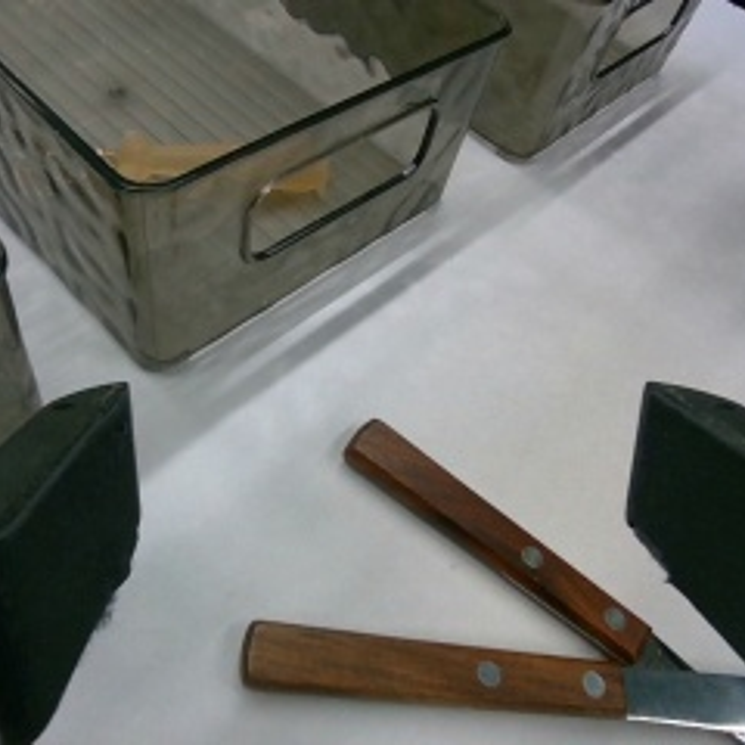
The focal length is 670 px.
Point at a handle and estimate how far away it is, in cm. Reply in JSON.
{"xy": [383, 457], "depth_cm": 19.8}
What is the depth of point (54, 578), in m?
0.07
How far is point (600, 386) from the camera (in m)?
0.24
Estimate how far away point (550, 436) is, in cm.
22.3
